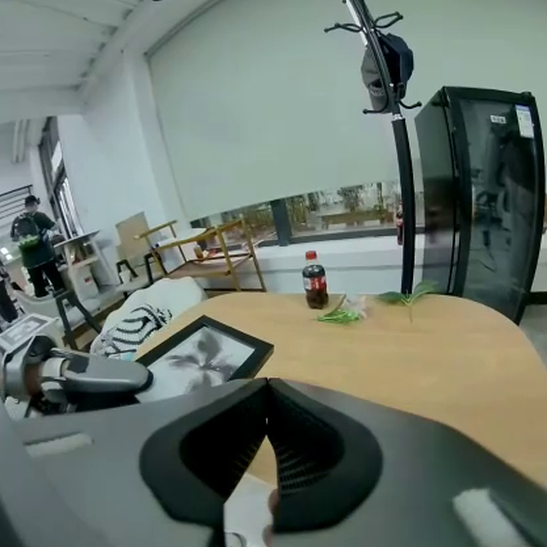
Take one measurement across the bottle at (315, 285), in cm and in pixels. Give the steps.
True size: about 14.9 cm
Opposite edges: (312, 250), (317, 307)
Apparent size = sqrt((317 - 312)^2 + (307 - 250)^2) = 57 px
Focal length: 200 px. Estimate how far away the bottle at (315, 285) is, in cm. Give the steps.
Distance = focal length * true size / apparent size = 200 * 14.9 / 57 = 52.3 cm
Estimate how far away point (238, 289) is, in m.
1.05
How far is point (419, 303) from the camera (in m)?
0.43
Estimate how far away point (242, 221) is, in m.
1.10
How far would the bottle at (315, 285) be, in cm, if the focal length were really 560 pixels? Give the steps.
Distance = focal length * true size / apparent size = 560 * 14.9 / 57 = 146.4 cm
